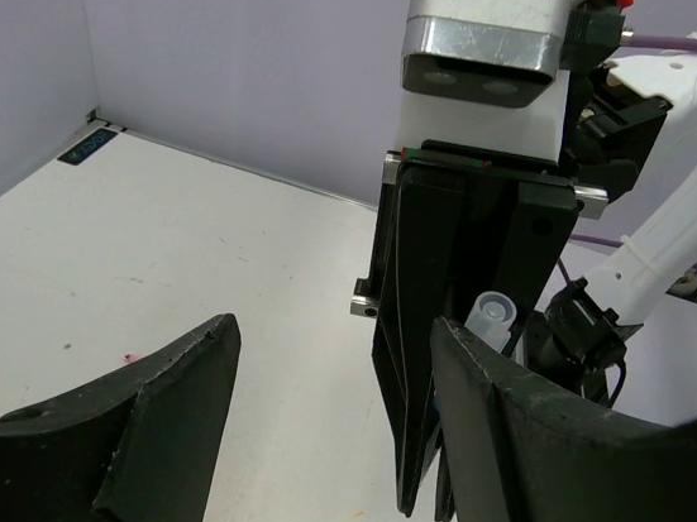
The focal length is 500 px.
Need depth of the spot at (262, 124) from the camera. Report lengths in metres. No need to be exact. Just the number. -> 0.81
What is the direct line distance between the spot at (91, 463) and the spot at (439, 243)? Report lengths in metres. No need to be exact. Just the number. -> 0.13
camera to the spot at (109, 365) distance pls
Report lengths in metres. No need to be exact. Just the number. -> 0.51
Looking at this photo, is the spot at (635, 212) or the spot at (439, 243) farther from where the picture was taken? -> spot at (635, 212)
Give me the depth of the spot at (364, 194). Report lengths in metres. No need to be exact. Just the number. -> 0.85
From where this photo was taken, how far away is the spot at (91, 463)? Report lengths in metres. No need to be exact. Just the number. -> 0.07
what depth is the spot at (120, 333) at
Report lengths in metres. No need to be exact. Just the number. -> 0.54
